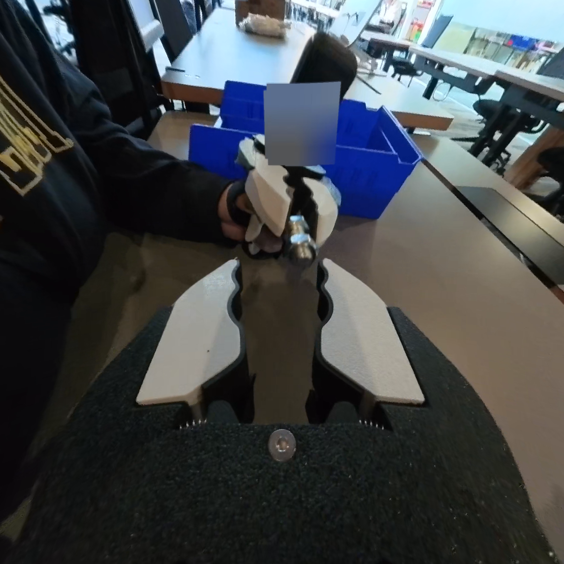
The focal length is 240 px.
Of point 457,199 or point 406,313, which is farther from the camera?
point 457,199

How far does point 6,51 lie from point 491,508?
32.1 centimetres

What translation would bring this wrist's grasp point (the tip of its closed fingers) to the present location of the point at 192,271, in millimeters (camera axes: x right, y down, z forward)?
(-100, -1, 124)

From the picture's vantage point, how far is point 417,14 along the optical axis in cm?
426.1

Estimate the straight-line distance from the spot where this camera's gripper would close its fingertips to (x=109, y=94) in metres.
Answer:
1.133

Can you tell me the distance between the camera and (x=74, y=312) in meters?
0.220

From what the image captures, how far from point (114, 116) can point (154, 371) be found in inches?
46.93

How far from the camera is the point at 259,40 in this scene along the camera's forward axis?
43.42 inches

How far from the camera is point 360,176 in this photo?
31.3cm

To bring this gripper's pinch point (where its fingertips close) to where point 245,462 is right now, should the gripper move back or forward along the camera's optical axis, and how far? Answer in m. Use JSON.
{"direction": "back", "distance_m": 0.097}

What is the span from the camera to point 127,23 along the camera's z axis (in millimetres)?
388

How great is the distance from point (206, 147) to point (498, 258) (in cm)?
43.7

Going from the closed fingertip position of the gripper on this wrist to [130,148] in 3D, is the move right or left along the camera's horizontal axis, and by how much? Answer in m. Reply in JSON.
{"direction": "left", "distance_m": 0.166}

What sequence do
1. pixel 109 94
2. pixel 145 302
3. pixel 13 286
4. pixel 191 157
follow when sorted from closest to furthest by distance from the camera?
pixel 13 286
pixel 145 302
pixel 191 157
pixel 109 94

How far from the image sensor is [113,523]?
1.53 inches

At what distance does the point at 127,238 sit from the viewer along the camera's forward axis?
28.6 centimetres

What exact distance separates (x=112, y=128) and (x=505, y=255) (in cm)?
55.5

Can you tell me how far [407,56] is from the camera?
372.8 centimetres

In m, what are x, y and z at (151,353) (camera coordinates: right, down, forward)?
(-0.040, 0.022, 0.072)

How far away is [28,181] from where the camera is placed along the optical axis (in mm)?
153

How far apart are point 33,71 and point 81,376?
0.248 m

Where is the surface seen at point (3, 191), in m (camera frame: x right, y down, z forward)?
(-0.164, -0.053, 0.139)

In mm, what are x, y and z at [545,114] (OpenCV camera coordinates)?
(1512, -962, 1356)

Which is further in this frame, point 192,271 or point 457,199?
point 457,199

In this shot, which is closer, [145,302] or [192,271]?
[145,302]

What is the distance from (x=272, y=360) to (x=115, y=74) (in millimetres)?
1152

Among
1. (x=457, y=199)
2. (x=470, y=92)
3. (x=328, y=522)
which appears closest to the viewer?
(x=328, y=522)
